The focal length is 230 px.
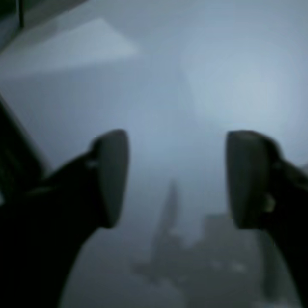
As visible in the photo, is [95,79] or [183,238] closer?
[183,238]

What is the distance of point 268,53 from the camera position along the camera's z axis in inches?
6.73

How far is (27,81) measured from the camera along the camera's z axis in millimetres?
472

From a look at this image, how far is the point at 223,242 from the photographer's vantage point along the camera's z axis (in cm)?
20.3

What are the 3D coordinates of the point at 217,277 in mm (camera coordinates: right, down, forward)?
(59, 114, 207)

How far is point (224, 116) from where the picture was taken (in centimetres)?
19.8

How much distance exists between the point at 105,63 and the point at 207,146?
0.186 m

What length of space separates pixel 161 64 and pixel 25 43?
0.363 metres

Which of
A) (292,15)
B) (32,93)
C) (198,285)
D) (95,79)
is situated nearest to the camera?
(292,15)

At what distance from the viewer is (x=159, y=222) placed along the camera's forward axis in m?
0.255

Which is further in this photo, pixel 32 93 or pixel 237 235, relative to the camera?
pixel 32 93

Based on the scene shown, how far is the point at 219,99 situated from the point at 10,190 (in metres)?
0.414

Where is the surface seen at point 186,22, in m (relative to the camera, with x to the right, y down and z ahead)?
(0.032, -0.126, 0.223)

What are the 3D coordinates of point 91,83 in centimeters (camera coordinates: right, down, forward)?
(-8.4, -9.8, 33.5)

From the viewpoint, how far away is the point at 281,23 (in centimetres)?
16.4

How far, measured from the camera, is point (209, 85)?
0.681ft

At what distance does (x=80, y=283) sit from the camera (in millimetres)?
376

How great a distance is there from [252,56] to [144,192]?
17.8 centimetres

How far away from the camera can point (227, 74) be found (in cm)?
19.5

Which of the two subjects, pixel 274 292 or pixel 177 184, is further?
pixel 177 184

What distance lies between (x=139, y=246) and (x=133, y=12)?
27.4 centimetres

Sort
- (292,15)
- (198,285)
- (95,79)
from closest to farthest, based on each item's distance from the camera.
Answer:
(292,15)
(198,285)
(95,79)

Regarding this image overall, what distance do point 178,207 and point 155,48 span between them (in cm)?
17.0
